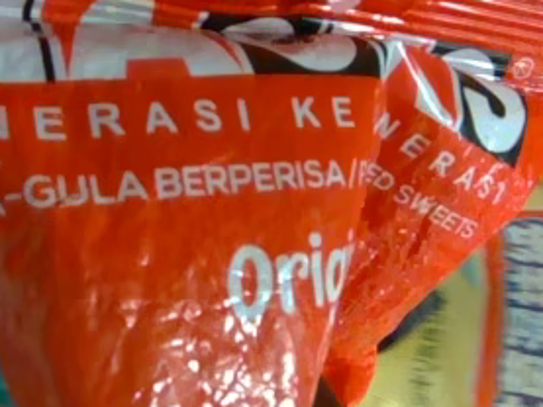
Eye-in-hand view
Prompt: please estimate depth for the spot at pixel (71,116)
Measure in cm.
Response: approximately 6.2 centimeters

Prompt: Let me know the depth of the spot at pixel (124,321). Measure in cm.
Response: approximately 5.9 centimeters

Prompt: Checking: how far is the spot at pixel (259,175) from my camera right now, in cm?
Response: approximately 6.7 centimeters

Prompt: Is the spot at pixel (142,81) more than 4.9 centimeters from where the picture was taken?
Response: yes

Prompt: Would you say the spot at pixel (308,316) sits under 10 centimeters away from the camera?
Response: yes

